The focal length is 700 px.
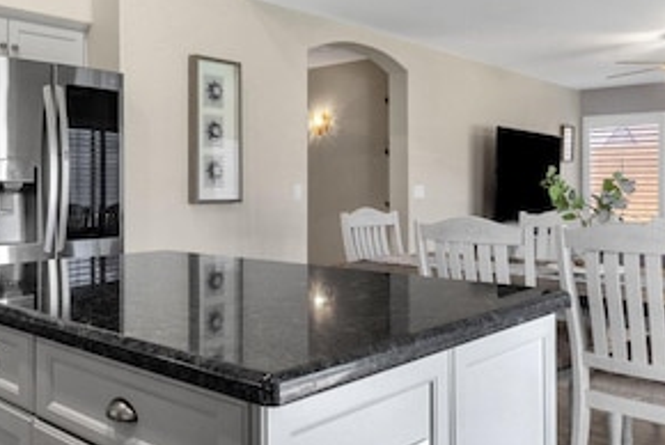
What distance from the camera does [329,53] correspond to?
6484mm

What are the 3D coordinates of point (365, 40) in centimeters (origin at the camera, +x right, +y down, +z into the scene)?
(23, -141, 543)

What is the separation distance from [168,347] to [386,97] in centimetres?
561

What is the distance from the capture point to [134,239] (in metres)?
3.87

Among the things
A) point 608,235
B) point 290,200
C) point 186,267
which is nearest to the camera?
point 186,267

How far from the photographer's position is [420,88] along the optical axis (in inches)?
239

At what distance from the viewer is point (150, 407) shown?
1.08 metres

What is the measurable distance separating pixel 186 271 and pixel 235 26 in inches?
111

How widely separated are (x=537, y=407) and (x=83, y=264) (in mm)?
1264

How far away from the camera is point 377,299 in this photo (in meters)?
1.52

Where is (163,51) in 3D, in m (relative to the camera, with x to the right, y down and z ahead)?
(-0.98, -0.99, 3.91)

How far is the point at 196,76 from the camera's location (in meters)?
4.08

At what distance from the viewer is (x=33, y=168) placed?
3.24m

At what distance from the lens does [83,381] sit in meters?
1.20

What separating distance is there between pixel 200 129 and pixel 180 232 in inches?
24.8

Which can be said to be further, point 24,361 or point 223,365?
point 24,361

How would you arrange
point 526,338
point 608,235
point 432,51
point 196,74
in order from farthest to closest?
point 432,51 → point 196,74 → point 608,235 → point 526,338

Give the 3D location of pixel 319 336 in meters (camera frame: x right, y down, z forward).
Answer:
(-0.03, 0.18, 1.16)

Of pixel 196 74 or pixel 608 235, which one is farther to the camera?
pixel 196 74

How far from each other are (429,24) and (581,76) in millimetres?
3045

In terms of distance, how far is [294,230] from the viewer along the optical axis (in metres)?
4.92

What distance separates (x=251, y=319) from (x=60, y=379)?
370mm

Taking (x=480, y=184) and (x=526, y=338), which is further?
(x=480, y=184)
